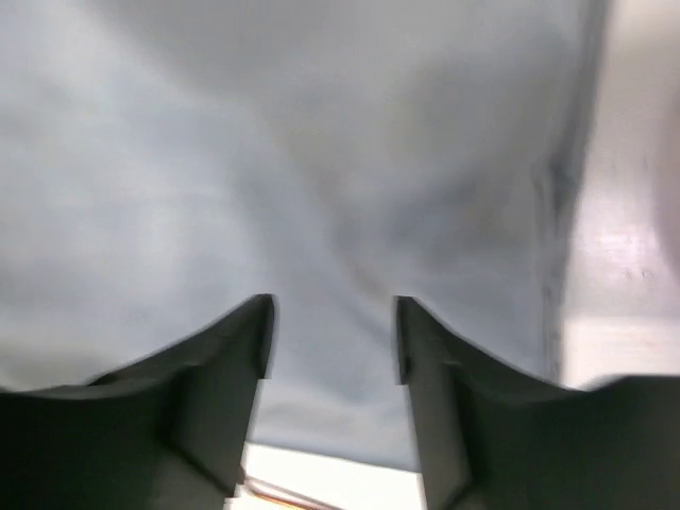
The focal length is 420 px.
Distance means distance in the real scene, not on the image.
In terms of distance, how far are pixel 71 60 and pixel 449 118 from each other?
0.179m

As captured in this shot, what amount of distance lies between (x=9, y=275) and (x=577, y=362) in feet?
1.215

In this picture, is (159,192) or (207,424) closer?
(207,424)

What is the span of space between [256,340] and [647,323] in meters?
0.165

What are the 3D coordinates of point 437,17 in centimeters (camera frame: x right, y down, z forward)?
(3.2, -8.4, 14.9)

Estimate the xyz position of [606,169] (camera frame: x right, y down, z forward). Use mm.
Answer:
(97, -31, 156)

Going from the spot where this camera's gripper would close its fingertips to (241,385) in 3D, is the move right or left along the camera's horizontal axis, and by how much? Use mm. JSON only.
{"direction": "left", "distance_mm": 25}

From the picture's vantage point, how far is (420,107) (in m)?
0.164

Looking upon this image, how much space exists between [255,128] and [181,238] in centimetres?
8.3

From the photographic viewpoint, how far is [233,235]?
0.217 metres

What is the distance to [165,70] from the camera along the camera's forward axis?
0.182 meters

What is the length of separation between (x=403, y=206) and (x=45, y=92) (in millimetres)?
191

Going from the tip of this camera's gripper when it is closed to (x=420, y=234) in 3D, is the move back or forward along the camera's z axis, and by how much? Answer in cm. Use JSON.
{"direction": "forward", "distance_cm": 3.8}

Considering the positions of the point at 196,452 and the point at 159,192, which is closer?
the point at 196,452

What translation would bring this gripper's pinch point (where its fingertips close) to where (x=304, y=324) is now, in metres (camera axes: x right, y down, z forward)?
(-0.019, 0.022, 0.085)

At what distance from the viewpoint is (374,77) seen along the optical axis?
0.164m

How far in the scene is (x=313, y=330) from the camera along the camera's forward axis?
0.234 meters

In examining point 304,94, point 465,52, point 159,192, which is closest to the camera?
point 465,52

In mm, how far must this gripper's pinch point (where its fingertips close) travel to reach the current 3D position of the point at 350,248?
56

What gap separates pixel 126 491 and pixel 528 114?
0.528ft

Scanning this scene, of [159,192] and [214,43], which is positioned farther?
[159,192]

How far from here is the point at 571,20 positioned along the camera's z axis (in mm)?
137

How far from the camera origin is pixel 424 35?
15.3 cm

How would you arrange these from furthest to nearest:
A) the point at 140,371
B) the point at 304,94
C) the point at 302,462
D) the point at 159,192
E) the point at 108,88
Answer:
the point at 302,462, the point at 159,192, the point at 108,88, the point at 304,94, the point at 140,371

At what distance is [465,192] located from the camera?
0.173m

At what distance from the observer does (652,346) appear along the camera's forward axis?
0.183m

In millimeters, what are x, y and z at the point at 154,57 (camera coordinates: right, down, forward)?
(-86, -85, 181)
